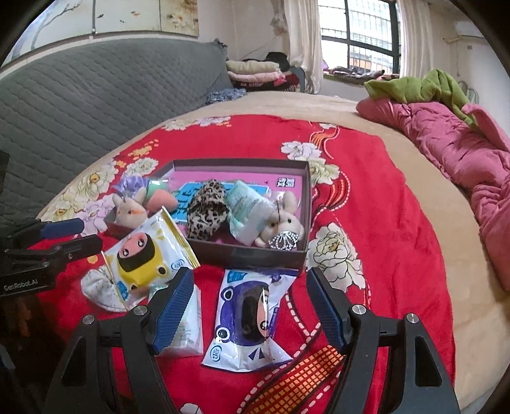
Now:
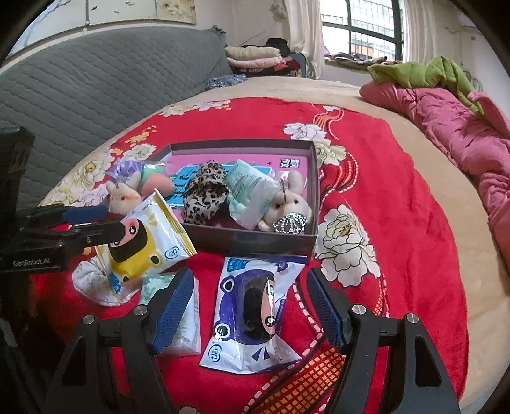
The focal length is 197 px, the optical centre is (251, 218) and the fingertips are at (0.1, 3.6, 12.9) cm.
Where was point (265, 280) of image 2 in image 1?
[260, 290]
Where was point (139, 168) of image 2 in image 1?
[144, 184]
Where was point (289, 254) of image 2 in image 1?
[283, 268]
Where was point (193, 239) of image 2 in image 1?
[197, 253]
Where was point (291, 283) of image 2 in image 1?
[284, 293]
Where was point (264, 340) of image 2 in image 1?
[259, 342]
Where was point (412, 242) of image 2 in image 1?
[398, 256]
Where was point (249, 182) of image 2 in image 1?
[247, 203]
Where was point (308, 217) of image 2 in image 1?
[300, 234]
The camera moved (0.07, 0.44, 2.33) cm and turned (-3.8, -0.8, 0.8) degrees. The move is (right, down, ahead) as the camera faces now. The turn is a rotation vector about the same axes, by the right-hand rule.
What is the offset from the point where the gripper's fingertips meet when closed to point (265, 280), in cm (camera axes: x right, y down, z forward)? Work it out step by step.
Match in image 1: (260, 290)
Lens distortion: small
Corrected for the turn = (260, 290) rotated by (3.8, 0.8, -0.8) degrees = (263, 275)
Shift in y = 275 - 280 = -5 px, too small to triangulate
Depth ≈ 14.7 cm
Right of the camera ≈ 1.0 cm
Down from the camera ≈ 4.8 cm
Offset = (right, down, depth) - fingertips = (1.0, 4.8, 14.7) - (0.1, 3.6, 12.9) = (0.9, 1.2, 1.8) cm
If I closed now, would that point be between the fingertips? maybe
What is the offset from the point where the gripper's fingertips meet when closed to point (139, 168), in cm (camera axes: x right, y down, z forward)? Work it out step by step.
Match in image 1: (144, 184)
Lens distortion: too large to triangulate
Depth ≈ 26.1 cm
Right of the camera ≈ -17.3 cm
Down from the camera ≈ -7.6 cm
Offset = (right, down, depth) - fingertips = (-17.3, -7.6, 26.1) - (0.1, 3.6, 12.9) = (-17.4, -11.2, 13.2) cm
If I closed now, would that point be between the fingertips? no
